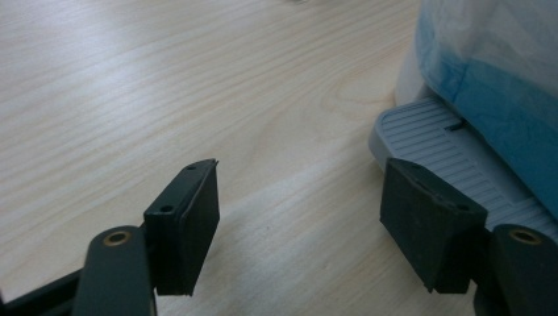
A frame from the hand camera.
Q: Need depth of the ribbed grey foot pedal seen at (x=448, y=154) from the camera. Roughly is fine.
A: 11 centimetres
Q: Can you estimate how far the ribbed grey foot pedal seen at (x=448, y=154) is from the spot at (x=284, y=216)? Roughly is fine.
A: 7 centimetres
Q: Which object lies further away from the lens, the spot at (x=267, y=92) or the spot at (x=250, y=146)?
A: the spot at (x=267, y=92)
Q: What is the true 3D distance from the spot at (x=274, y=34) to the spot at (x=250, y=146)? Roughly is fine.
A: 10 centimetres
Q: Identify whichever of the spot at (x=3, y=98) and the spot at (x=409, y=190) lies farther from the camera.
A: the spot at (x=3, y=98)
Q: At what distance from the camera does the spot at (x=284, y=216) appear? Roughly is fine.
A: 13 centimetres
